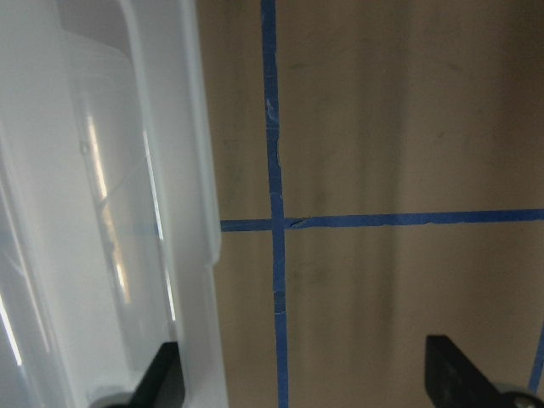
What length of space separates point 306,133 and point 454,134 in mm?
110

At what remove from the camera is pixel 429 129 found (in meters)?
0.292

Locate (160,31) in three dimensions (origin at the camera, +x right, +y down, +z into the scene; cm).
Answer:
(-7.4, -11.3, 25.8)

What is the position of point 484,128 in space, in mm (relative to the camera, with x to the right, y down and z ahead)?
(156, -56, 291)

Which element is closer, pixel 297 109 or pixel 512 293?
pixel 297 109

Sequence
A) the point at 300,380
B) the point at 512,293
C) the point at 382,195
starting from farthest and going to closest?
the point at 300,380 → the point at 512,293 → the point at 382,195

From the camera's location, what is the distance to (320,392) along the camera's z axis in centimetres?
37.7

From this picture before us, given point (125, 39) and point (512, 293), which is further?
point (512, 293)

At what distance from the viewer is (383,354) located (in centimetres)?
36.1

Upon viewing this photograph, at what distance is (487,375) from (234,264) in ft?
0.855

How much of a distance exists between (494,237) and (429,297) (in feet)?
0.238

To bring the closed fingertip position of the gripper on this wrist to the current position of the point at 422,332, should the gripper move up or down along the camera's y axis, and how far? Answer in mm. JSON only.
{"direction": "down", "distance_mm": 57}

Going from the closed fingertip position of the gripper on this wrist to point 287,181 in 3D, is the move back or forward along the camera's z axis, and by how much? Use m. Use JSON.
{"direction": "forward", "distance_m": 0.145}

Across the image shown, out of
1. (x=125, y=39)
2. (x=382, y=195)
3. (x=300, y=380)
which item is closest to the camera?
(x=125, y=39)

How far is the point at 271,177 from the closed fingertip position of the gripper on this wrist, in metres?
0.165

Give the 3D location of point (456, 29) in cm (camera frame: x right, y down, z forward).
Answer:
(12.5, -11.9, 26.8)

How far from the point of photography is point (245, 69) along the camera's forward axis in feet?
0.911

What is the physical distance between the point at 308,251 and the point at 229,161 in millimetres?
98

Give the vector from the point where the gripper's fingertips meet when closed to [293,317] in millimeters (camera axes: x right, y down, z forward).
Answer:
(6, 42, 188)

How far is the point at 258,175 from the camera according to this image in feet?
0.997

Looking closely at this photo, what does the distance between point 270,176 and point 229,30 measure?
4.21 inches

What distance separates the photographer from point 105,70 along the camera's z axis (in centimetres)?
27.5

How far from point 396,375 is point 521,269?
145 millimetres

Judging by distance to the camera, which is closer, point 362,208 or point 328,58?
point 328,58

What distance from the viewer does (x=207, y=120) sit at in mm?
290

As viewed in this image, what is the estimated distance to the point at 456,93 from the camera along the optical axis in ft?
0.928

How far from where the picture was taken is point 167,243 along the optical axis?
0.500ft
